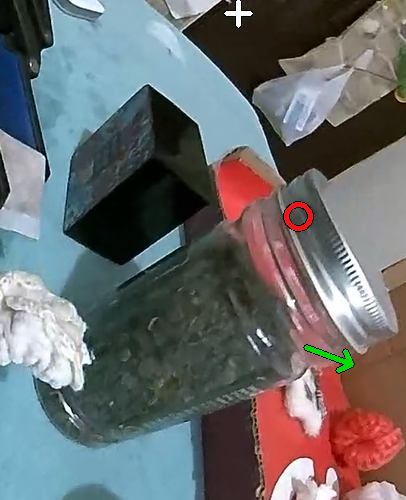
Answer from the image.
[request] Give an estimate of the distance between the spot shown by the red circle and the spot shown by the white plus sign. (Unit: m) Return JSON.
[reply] {"estimate_m": 1.361}
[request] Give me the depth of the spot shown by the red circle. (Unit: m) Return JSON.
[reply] {"estimate_m": 0.129}
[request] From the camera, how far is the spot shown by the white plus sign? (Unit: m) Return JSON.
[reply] {"estimate_m": 1.297}
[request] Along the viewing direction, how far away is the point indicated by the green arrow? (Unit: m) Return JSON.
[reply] {"estimate_m": 0.477}
